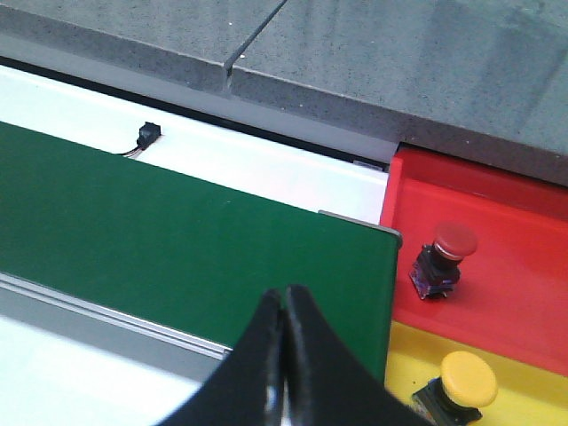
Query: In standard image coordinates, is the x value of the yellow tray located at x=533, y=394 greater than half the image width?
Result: yes
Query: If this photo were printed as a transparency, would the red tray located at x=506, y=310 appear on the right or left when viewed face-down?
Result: left
